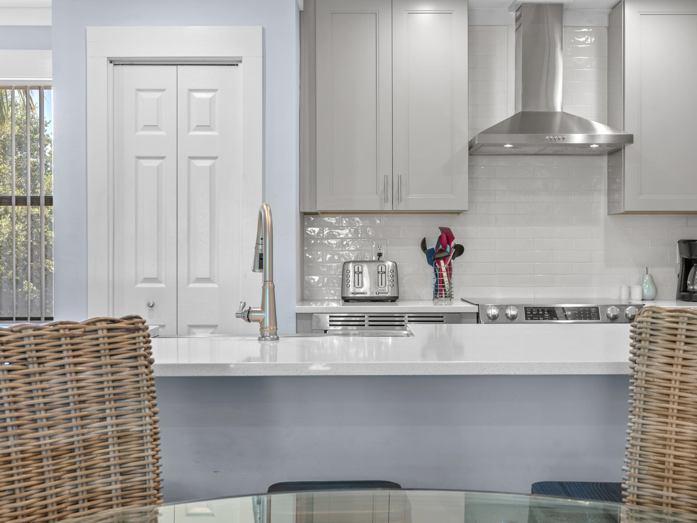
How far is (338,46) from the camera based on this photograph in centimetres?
359

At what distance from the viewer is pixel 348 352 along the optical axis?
167 centimetres

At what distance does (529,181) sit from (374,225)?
3.35 feet

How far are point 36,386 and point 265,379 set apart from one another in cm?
78

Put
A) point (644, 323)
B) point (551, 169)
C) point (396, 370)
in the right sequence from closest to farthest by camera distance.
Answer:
point (644, 323)
point (396, 370)
point (551, 169)

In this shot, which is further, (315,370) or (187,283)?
(187,283)

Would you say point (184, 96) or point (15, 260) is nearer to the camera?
point (184, 96)

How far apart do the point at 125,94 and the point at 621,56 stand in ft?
9.24

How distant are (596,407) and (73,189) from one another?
110 inches

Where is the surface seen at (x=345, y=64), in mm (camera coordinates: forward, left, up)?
(3591, 16, 1125)

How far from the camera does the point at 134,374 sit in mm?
1084

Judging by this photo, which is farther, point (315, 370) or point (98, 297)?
point (98, 297)

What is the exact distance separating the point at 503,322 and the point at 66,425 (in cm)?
271

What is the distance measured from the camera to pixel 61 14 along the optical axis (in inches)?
132

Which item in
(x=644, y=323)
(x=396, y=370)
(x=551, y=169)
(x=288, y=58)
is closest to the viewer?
(x=644, y=323)

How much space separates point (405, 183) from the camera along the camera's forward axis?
360 cm

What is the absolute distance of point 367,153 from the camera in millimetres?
3596

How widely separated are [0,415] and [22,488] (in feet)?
0.38

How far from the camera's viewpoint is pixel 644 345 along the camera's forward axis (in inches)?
42.3

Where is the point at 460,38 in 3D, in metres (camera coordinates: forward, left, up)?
(3.59, -0.65, 1.29)

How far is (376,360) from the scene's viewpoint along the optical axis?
1519mm

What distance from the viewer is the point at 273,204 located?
3326 mm

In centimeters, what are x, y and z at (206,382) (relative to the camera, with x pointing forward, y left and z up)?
(171, 38, -33)
